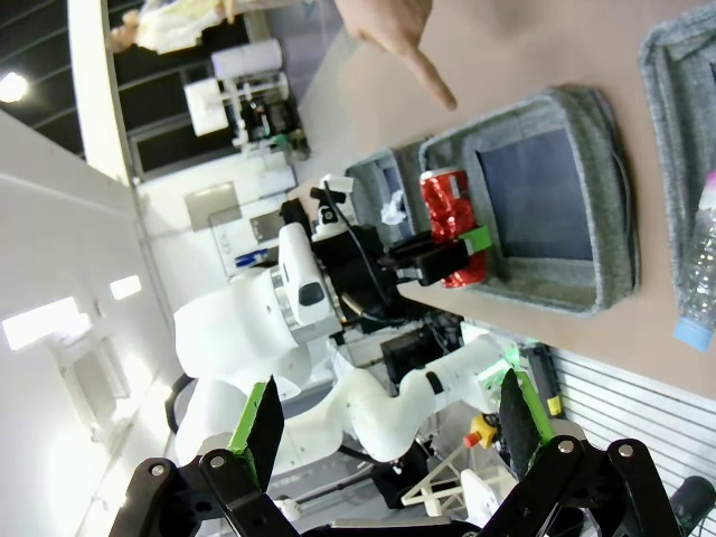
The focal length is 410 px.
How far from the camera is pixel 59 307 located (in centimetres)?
234.4

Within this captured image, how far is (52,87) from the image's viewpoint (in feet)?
12.795

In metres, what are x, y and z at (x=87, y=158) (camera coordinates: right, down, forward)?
(-3.503, -1.588, 4.439)

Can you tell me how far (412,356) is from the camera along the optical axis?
9.270 ft

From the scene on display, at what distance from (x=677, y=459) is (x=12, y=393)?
97.37 inches

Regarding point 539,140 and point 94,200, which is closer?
point 539,140

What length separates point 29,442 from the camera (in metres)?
1.448

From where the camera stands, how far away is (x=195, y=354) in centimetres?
39.1

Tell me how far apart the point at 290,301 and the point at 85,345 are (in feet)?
9.633

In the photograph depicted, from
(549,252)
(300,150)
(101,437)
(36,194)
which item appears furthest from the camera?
(300,150)

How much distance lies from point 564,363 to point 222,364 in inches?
25.53

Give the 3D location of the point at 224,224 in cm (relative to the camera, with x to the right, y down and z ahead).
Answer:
(-176.2, -74.2, 534.8)

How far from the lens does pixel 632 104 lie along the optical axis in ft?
0.983

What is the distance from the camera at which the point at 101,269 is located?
3.391 m

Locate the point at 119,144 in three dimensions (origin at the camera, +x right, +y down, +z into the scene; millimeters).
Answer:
(-3065, -1749, 4547)

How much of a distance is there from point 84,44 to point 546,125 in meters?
6.065

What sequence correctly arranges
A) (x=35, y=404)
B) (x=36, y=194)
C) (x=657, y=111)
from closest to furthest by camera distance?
1. (x=657, y=111)
2. (x=35, y=404)
3. (x=36, y=194)

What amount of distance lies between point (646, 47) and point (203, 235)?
5623 millimetres

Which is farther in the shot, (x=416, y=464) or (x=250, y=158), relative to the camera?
(x=250, y=158)

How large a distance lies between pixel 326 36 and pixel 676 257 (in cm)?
357.6

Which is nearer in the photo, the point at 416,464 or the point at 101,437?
the point at 101,437

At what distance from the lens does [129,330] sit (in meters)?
3.584

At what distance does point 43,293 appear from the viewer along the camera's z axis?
2171mm
